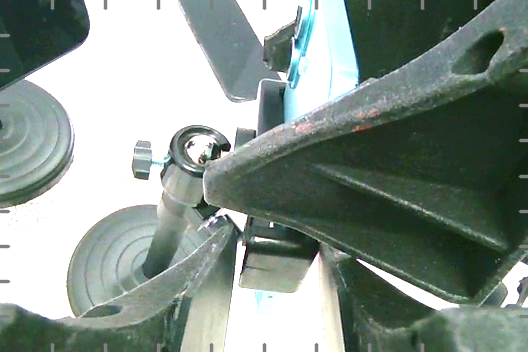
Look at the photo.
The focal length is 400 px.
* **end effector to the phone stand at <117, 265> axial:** 5.7cm.
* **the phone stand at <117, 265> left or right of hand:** Left.
